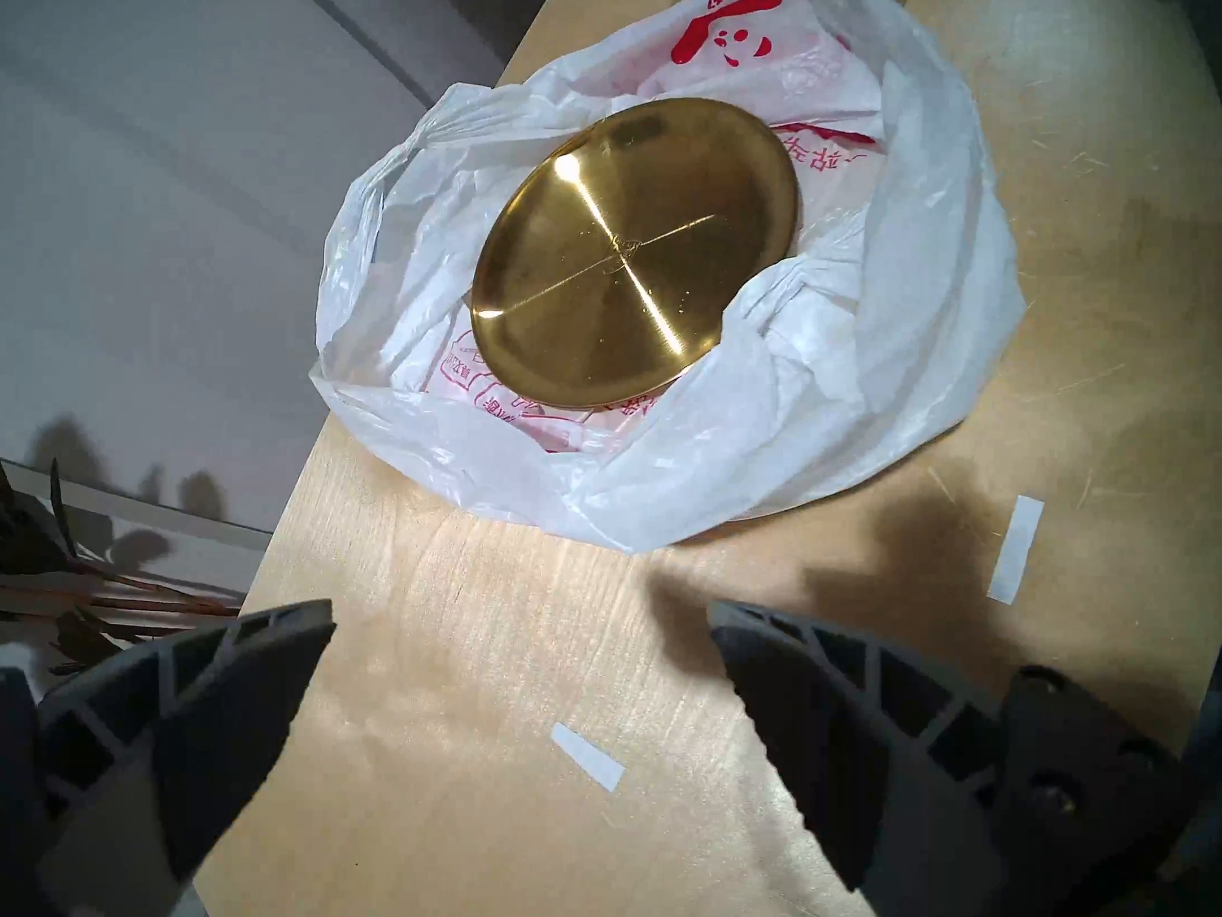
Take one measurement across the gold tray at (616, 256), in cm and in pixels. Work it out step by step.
Actual size ≈ 22.6 cm
Edge pixels: (519, 394), (739, 108)
Size in the image = √((739 − 519)² + (394 − 108)²) = 361 px
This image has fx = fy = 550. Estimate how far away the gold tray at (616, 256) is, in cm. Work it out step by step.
Depth = focal length × actual size / size in the image = 550 × 22.6 / 361 = 34.4 cm
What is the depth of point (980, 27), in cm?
25.3
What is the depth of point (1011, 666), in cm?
18.2
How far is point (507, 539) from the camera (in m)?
0.345
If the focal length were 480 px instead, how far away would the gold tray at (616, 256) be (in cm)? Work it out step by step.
Depth = focal length × actual size / size in the image = 480 × 22.6 / 361 = 30.0 cm
